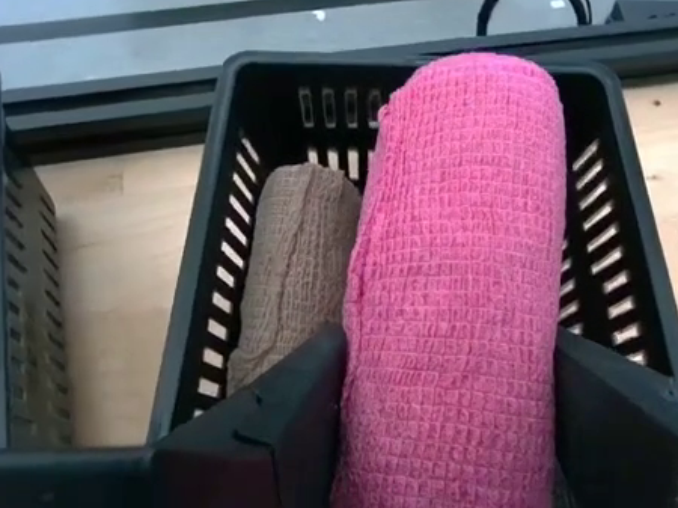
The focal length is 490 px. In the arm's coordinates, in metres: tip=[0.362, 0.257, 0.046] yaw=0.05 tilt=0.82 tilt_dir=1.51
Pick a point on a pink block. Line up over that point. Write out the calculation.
Pink block: pixel (460, 235)
Spot straight below the gripper: (441, 340)
Gap right in the image ≈ -0.001 m
Gap up in the image ≈ 0.012 m
Image right, in the arm's axes = (cos(yaw), sin(yaw)) = (cos(0.05), sin(0.05)) = (0.999, 0.050)
Image up, in the arm's axes = (-sin(yaw), cos(yaw)) = (-0.050, 0.999)
Move = gap right · image right + gap up · image up = -0.001 · (0.999, 0.050) + 0.012 · (-0.050, 0.999) = (-0.002, 0.012) m
Target = tip + move = (0.362, 0.257) + (-0.002, 0.012) = (0.360, 0.269) m
Distance to move = √((-0.002)² + 0.012²) = 0.012 m
Lined up already (within 0.02 m)? 0.012 < 0.02, so yes
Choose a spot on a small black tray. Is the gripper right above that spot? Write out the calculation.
Small black tray: pixel (208, 264)
Spot straight below the gripper: (441, 340)
Gap right in the image ≈ -0.052 m
Gap up in the image ≈ 0.015 m
Image right, in the arm's axes = (cos(yaw), sin(yaw)) = (cos(0.05), sin(0.05)) = (0.999, 0.050)
Image up, in the arm's axes = (-sin(yaw), cos(yaw)) = (-0.050, 0.999)
Move = gap right · image right + gap up · image up = -0.052 · (0.999, 0.050) + 0.015 · (-0.050, 0.999) = (-0.053, 0.012) m
Target = tip + move = (0.362, 0.257) + (-0.053, 0.012) = (0.309, 0.269) m
Distance to move = √((-0.053)² + 0.012²) = 0.054 m
Lined up (within 0.02 m)? 0.054 ≥ 0.02, so no
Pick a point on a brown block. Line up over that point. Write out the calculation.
Brown block: pixel (293, 279)
Spot straight below the gripper: (441, 340)
Gap right in the image ≈ -0.034 m
Gap up in the image ≈ 0.015 m
Image right, in the arm's axes = (cos(yaw), sin(yaw)) = (cos(0.05), sin(0.05)) = (0.999, 0.050)
Image up, in the arm's axes = (-sin(yaw), cos(yaw)) = (-0.050, 0.999)
Move = gap right · image right + gap up · image up = -0.034 · (0.999, 0.050) + 0.015 · (-0.050, 0.999) = (-0.035, 0.013) m
Target = tip + move = (0.362, 0.257) + (-0.035, 0.013) = (0.327, 0.270) m
Distance to move = √((-0.035)² + 0.013²) = 0.037 m
Lined up already (within 0.02 m)? 0.037 ≥ 0.02, so no
